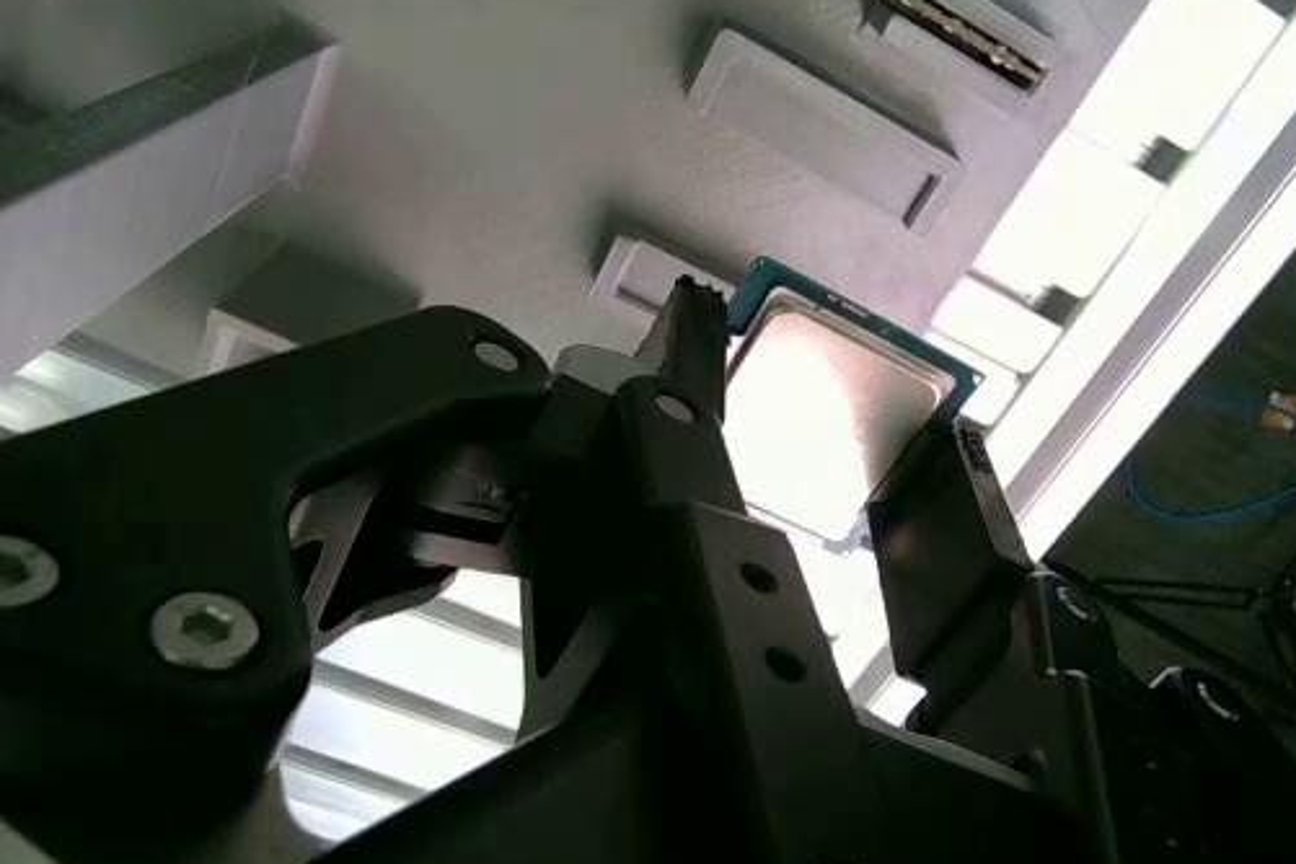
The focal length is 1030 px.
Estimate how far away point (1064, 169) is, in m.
0.23
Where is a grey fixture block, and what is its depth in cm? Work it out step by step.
Pixel: (748, 86)
Edges: (704, 63), (947, 200)
Size in the image = sqrt((947 - 704)^2 + (200 - 63)^2) = 279 px
Physical size ≈ 5.8 cm
Depth = focal length * physical size / size in the image = 1030 * 5.8 / 279 = 21.4 cm
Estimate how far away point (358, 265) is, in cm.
23.6
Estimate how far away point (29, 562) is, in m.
0.07
